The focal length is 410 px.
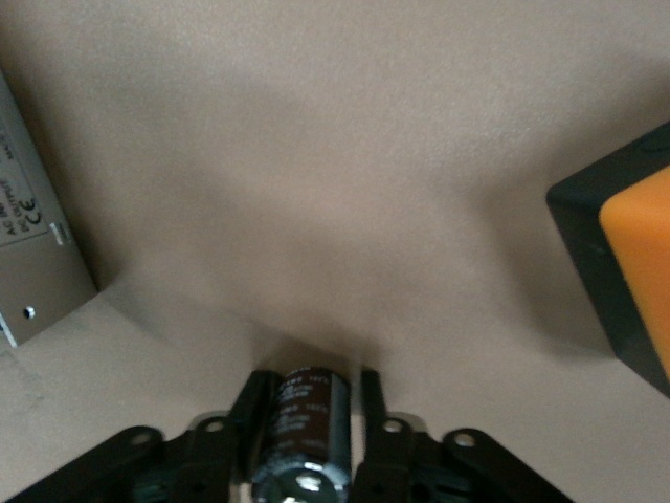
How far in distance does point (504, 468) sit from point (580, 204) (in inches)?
2.91

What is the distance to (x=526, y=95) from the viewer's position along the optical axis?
0.407 ft

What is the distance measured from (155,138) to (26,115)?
0.129 ft

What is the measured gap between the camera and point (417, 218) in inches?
5.31

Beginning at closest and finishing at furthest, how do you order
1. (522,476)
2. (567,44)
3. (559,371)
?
1. (522,476)
2. (567,44)
3. (559,371)

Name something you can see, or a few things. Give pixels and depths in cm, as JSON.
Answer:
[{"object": "capacitor", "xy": [304, 434], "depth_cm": 11.6}]

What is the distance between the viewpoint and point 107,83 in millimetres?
123

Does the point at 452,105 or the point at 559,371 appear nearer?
the point at 452,105

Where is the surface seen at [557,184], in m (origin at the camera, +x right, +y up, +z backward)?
(0.071, 0.023, -0.131)

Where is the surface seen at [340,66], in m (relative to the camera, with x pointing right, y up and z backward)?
(0.001, 0.057, -0.122)

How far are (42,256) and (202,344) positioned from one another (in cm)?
5.7

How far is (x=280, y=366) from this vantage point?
0.493 feet

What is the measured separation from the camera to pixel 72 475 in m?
0.094

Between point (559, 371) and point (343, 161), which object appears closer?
point (343, 161)

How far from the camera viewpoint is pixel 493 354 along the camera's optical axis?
0.149m

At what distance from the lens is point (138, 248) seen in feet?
0.450

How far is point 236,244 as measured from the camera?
13.7cm

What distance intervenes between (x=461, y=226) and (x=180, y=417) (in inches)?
5.00
